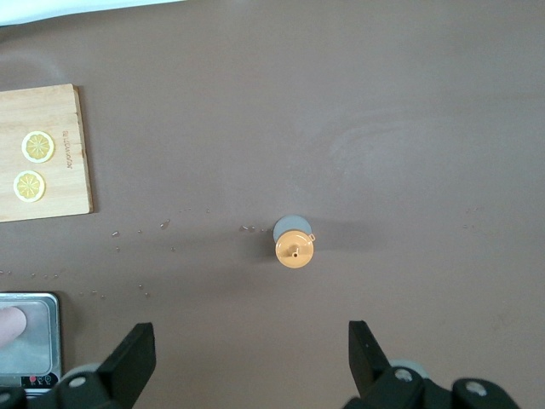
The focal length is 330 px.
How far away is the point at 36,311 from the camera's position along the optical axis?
61.1 centimetres

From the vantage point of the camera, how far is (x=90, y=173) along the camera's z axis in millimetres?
626

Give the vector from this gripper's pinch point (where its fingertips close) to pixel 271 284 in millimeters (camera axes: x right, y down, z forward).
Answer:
(5, 89, 461)

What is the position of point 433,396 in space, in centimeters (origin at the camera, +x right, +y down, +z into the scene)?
(4.9, 5.9, 10.0)

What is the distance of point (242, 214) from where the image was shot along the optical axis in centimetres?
62.0

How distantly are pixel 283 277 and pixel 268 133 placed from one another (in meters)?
0.271

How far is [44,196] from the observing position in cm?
61.4

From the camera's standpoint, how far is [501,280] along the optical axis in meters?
0.608

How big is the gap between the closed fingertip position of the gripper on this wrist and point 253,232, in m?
0.458

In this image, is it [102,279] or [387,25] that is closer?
[387,25]

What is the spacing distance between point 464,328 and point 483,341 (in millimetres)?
43

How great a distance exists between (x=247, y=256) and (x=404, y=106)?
1.311ft

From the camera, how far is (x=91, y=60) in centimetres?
61.5

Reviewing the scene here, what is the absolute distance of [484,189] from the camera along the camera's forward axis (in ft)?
1.969

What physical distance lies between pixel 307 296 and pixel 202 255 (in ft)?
0.704

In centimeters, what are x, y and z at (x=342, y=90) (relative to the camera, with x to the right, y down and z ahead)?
(12.5, -21.0, 60.1)

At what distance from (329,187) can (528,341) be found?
47.0cm

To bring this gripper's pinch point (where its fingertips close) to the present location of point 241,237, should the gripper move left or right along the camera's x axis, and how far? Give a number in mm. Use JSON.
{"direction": "left", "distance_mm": 51}

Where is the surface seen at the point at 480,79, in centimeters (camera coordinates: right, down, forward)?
(37.3, -22.8, 59.0)

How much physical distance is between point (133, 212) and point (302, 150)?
0.342m

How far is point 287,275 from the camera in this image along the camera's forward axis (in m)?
0.622

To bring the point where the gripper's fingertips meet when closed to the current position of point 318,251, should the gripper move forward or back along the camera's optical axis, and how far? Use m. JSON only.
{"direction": "forward", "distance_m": 0.454}

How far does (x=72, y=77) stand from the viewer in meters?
0.618

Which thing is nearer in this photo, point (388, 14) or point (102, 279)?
point (388, 14)
